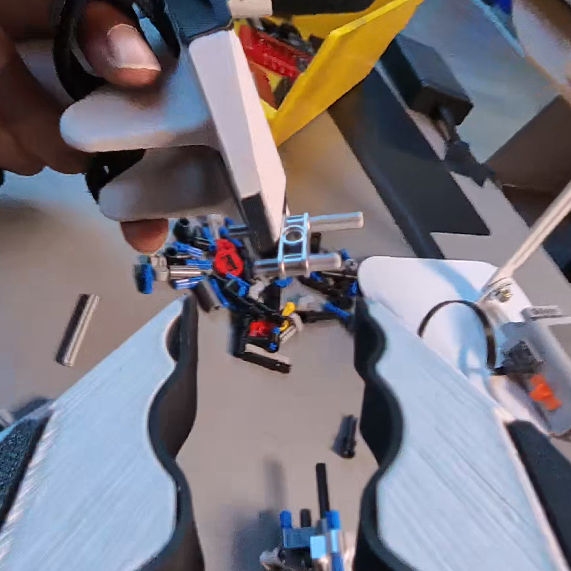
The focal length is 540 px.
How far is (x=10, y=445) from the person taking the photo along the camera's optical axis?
3.33 inches

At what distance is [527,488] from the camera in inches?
3.05

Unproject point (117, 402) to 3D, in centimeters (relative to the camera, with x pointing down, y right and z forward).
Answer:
(2.2, -3.1, 9.5)

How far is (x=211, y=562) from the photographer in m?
0.19

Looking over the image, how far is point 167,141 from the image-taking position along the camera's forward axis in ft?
0.55

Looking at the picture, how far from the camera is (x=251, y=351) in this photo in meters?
0.26

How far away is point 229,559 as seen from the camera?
0.19 metres

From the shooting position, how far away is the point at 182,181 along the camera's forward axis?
0.20 m

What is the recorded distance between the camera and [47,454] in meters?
0.08

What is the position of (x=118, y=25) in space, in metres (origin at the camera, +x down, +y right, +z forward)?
(-0.074, -0.050, 0.173)

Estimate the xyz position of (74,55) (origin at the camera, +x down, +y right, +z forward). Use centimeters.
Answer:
(-6.8, -6.5, 17.7)

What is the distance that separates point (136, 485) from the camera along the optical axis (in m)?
0.08
